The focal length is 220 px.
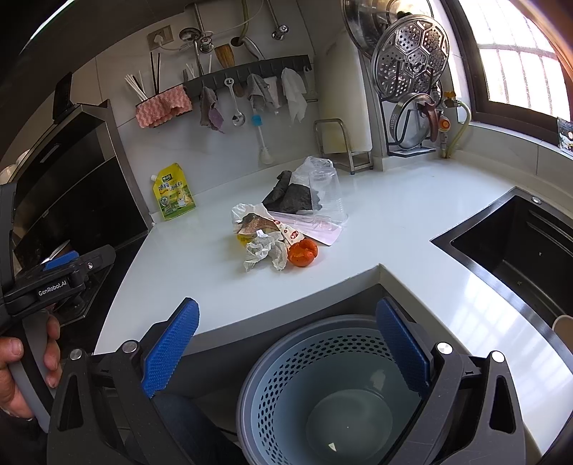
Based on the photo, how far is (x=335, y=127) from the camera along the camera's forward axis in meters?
0.584

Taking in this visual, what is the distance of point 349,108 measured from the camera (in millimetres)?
493

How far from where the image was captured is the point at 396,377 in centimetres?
28.7

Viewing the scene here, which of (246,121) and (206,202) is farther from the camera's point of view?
(206,202)

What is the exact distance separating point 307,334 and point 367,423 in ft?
0.844

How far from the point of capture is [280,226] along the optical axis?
1.102ft

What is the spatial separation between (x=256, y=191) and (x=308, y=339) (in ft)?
1.627

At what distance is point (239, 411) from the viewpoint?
21.1cm

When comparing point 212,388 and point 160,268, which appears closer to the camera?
point 212,388

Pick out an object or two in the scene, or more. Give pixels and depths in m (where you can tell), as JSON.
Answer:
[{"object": "black sink", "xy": [516, 243]}, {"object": "grey perforated bin", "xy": [333, 386], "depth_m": 0.386}, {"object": "paper", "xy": [263, 252], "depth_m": 0.312}]

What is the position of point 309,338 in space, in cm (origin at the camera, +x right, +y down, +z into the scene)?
(3.2, 13.9, 30.3)

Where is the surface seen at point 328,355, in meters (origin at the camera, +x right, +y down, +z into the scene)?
(0.069, 0.188, 0.334)

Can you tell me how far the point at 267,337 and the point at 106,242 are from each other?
2.388 feet

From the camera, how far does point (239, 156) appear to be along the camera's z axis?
2.324 ft

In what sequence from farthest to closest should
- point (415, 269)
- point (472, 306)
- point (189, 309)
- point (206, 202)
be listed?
point (206, 202), point (415, 269), point (472, 306), point (189, 309)

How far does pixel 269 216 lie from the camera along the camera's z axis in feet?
1.236

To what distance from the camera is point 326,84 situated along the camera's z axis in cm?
55.8

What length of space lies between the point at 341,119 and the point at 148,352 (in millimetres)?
656
